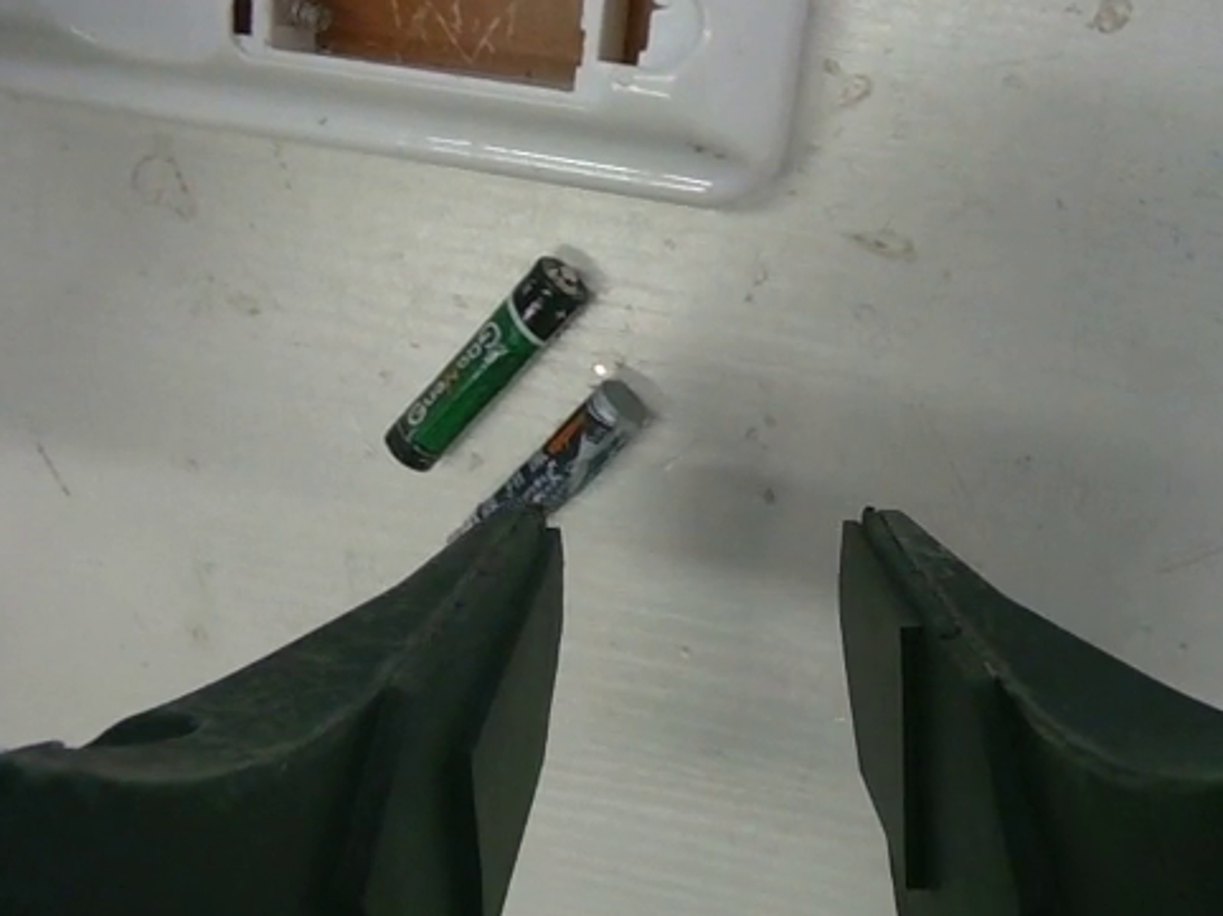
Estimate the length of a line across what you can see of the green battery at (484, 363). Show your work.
Physical span ≈ 4.4 cm
Edges: (396, 457), (576, 268)
Span in pixels = √((576 − 396)² + (457 − 268)²) = 261 px
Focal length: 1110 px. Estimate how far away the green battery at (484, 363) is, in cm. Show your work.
Distance = focal length × physical span ÷ span in pixels = 1110 × 4.4 ÷ 261 = 18.7 cm
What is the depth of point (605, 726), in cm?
20.2
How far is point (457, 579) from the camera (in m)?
0.111
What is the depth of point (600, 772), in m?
0.205
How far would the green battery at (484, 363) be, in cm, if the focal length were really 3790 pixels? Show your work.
Distance = focal length × physical span ÷ span in pixels = 3790 × 4.4 ÷ 261 = 63.9 cm
